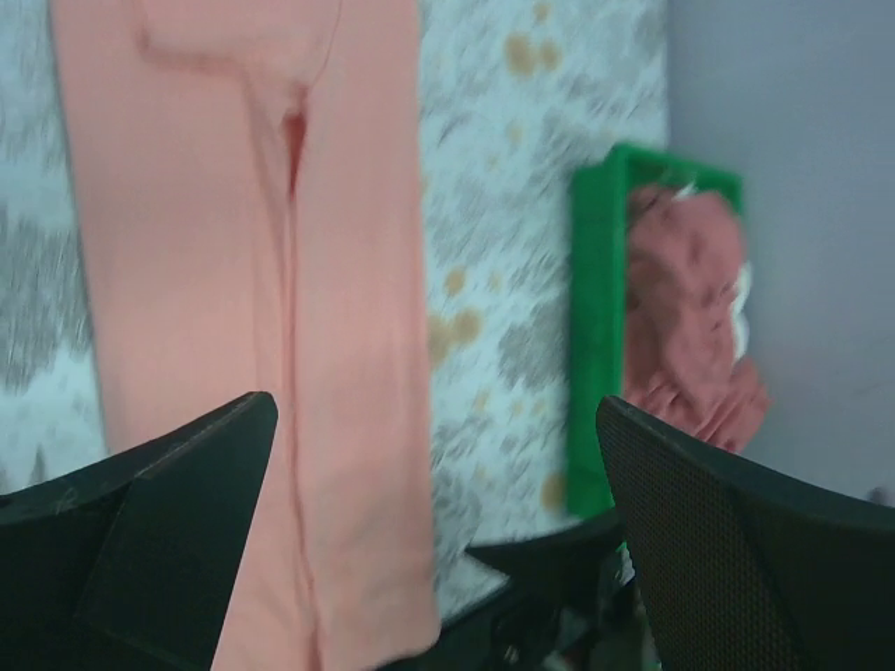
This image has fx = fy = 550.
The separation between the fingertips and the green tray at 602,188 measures 40.6 cm.
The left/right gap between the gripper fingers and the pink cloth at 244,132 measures 11.7 cm left.
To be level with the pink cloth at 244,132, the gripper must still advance 22.7 cm.
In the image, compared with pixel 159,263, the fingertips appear lower.
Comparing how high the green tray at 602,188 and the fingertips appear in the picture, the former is higher.
